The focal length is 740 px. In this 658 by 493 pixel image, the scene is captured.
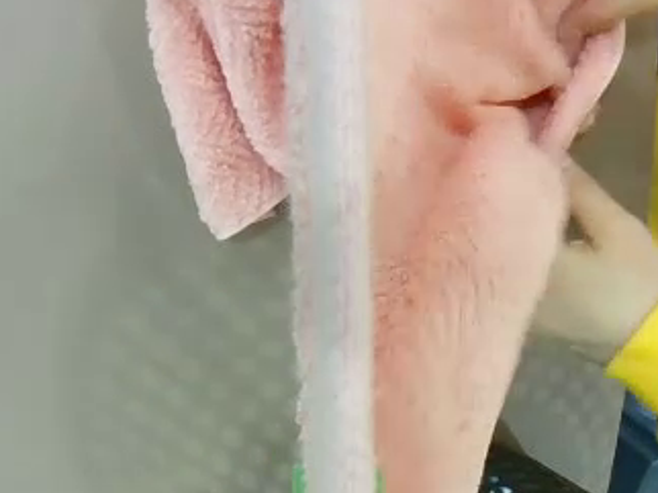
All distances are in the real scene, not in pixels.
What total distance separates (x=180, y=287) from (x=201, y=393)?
74 mm

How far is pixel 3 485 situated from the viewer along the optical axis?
458 millimetres

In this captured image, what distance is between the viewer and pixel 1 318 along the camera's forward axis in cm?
44.2

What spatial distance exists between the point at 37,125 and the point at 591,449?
18.77 inches

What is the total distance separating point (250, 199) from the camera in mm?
429

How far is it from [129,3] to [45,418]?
0.897 ft

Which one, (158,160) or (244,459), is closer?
(158,160)

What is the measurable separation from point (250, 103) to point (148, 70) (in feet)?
0.28

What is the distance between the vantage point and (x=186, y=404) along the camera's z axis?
0.48 meters

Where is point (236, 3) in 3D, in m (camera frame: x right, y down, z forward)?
(-0.048, -0.129, 0.375)

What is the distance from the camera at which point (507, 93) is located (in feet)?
1.37

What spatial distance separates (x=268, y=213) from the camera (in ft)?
1.50

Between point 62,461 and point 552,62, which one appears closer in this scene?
point 552,62

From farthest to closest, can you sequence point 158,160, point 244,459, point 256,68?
point 244,459
point 158,160
point 256,68

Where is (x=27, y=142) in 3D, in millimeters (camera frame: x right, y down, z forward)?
(-185, -67, 430)

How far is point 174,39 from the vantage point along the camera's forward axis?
1.257ft

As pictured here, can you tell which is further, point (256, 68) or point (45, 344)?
point (45, 344)

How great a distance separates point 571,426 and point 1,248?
0.44 metres

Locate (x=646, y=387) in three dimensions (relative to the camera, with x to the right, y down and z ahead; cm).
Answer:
(18.2, 7.7, 39.0)

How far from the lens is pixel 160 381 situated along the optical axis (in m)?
0.47

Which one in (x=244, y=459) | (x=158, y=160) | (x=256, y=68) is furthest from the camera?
(x=244, y=459)

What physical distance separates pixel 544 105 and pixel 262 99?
0.17m

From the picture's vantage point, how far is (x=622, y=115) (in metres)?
0.52
